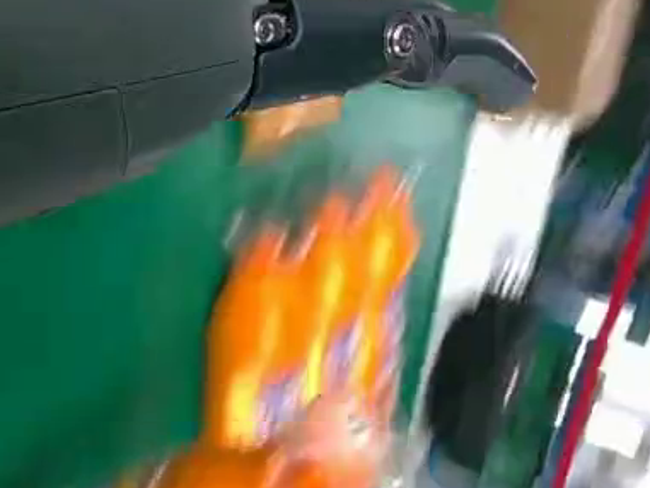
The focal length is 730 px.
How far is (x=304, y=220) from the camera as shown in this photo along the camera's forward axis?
55.4 centimetres

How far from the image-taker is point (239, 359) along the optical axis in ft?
1.608

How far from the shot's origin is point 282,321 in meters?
0.500

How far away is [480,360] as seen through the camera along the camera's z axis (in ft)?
3.546

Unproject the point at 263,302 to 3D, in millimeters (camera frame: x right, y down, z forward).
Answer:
(-41, 40, 491)

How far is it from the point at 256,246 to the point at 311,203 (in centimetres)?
6.7

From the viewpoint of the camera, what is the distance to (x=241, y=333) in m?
0.489

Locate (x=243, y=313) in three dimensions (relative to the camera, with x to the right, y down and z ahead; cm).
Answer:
(-5.4, 4.6, 49.0)

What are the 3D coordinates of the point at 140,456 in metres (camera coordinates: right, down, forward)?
(-0.117, 0.135, 0.465)

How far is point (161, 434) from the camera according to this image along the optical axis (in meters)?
0.478

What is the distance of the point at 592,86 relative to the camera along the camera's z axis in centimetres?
77.8

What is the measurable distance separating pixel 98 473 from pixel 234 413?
0.321 feet

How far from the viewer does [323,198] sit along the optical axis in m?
0.572

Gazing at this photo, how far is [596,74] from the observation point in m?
0.770
